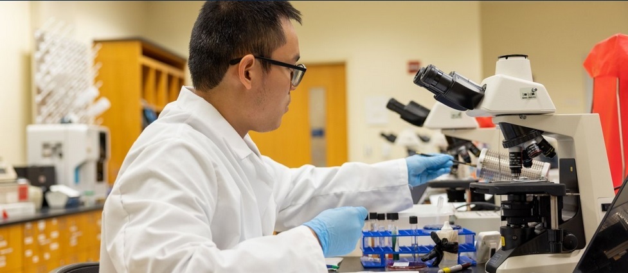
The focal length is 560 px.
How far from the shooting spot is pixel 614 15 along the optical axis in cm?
661

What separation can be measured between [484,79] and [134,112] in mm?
4398

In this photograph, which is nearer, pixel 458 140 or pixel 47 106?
pixel 458 140

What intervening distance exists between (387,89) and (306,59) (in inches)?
38.2

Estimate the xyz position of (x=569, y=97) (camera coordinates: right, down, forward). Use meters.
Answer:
(3.08, -0.47, 6.71)

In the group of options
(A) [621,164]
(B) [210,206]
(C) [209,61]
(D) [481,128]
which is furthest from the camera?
(D) [481,128]

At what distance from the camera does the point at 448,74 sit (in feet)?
4.18

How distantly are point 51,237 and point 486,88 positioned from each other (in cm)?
302

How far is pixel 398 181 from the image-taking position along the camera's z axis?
1716 millimetres

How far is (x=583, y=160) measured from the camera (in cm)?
130

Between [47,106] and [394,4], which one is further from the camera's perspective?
[394,4]

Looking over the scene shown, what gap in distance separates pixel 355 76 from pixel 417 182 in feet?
14.8

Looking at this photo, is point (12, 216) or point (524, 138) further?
point (12, 216)

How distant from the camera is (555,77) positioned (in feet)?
22.0

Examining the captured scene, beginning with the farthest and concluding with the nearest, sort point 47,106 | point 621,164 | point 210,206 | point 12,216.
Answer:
point 47,106 > point 12,216 > point 621,164 > point 210,206

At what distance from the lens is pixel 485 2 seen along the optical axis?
679 cm

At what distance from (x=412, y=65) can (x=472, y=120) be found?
13.2 ft

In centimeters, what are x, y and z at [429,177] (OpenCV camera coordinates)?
(38, 13, 180)

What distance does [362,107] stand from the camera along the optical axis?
620 cm

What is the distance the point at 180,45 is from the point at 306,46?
148 cm

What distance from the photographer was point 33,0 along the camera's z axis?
457 cm

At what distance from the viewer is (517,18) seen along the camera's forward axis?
22.4 feet

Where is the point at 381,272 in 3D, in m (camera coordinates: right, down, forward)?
(0.17, 0.33, 1.36)
